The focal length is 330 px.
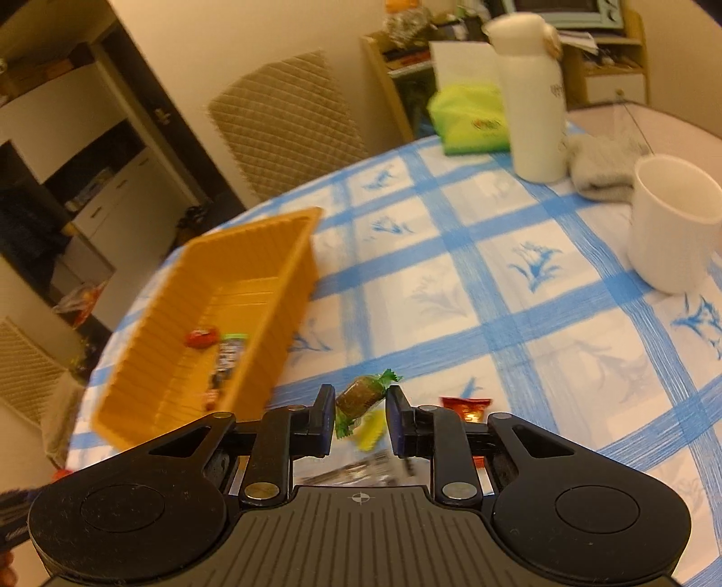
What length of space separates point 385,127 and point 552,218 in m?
1.078

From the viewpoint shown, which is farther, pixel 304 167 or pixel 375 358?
pixel 304 167

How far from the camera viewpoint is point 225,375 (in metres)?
0.287

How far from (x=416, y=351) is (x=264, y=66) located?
3.376 ft

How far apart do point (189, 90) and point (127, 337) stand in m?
1.057

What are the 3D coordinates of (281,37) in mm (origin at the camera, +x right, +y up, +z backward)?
(-274, 954, -862)

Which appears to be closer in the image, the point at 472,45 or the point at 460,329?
the point at 460,329

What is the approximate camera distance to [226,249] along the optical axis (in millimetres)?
379

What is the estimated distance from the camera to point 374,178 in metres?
0.447

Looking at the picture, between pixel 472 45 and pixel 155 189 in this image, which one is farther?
pixel 155 189

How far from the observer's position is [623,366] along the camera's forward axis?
0.177 meters

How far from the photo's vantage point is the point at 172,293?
365mm

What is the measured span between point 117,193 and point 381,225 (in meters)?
2.543

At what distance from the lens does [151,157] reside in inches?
91.66

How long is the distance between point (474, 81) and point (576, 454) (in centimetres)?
44.1

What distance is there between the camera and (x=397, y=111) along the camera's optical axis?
34.54 inches

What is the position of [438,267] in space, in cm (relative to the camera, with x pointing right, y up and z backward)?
(7.0, 4.0, -29.8)

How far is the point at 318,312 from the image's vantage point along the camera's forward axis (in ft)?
1.056

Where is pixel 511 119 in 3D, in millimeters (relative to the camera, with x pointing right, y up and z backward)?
(158, 201, -285)

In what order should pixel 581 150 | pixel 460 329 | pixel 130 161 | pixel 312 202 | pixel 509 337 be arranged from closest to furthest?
1. pixel 509 337
2. pixel 460 329
3. pixel 581 150
4. pixel 312 202
5. pixel 130 161

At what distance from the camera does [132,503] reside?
0.045 metres

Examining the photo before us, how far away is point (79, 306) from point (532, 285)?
2.446 metres

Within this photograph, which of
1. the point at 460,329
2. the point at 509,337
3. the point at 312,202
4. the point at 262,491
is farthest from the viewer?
the point at 312,202
